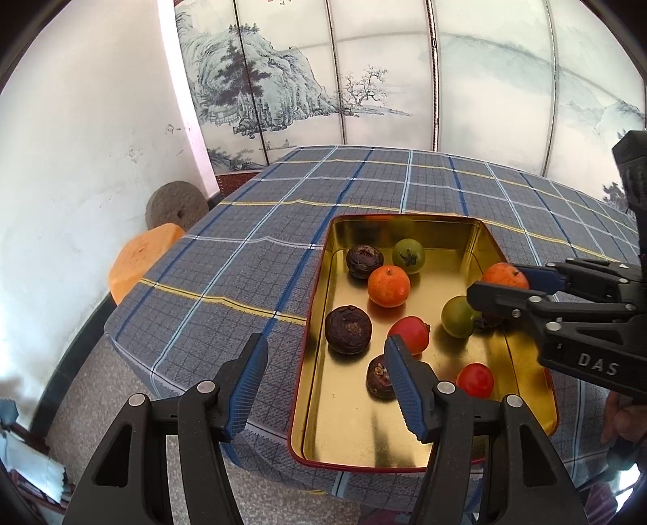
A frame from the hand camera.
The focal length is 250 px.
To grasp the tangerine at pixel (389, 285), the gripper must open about 3.9cm.
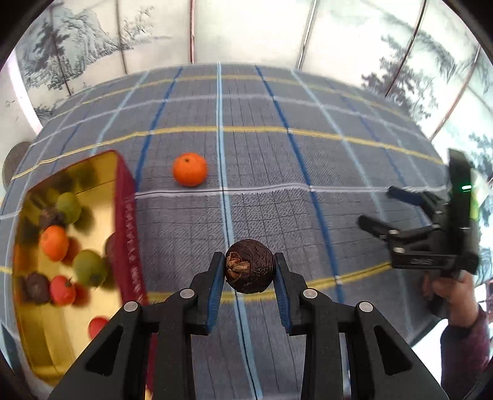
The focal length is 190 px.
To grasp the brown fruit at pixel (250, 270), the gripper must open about 2.8cm.
